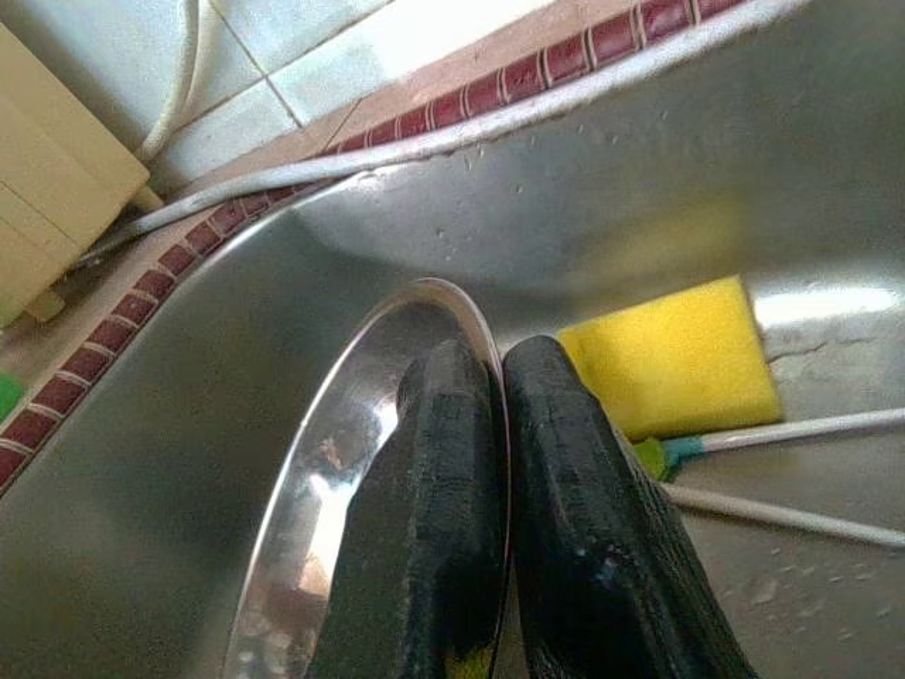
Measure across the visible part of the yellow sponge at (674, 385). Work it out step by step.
Physical size ~ 6.3 cm
Edge pixels: (648, 302), (689, 433)
Size in the image = sqrt((689 - 648)**2 + (433 - 302)**2) = 137 px
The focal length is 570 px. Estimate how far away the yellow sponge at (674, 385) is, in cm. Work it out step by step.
Depth = focal length * physical size / size in the image = 570 * 6.3 / 137 = 26.2 cm
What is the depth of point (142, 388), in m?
0.287
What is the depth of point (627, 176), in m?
0.231
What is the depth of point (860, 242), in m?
0.223
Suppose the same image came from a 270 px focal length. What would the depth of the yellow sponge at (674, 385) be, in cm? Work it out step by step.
Depth = focal length * physical size / size in the image = 270 * 6.3 / 137 = 12.4 cm
